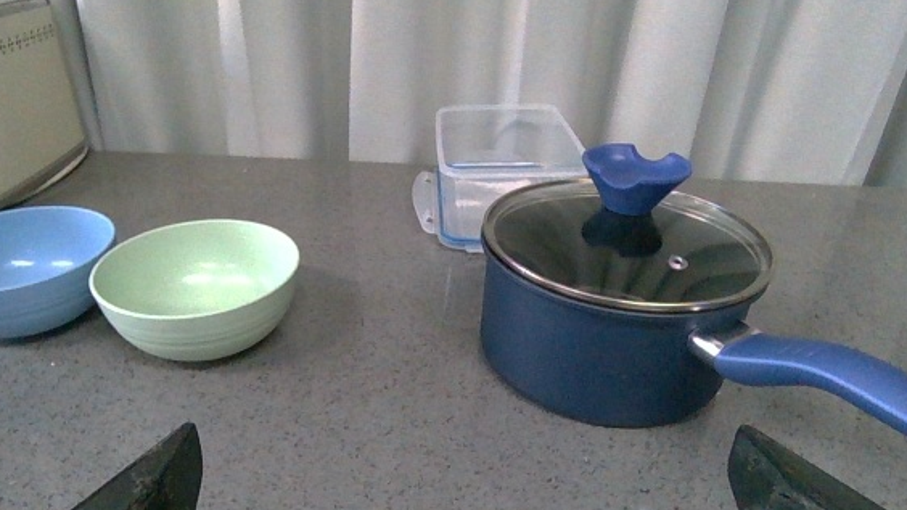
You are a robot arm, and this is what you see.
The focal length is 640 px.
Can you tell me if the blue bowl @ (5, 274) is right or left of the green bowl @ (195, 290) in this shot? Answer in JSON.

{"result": "left"}

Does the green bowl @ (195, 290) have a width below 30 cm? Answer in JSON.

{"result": true}

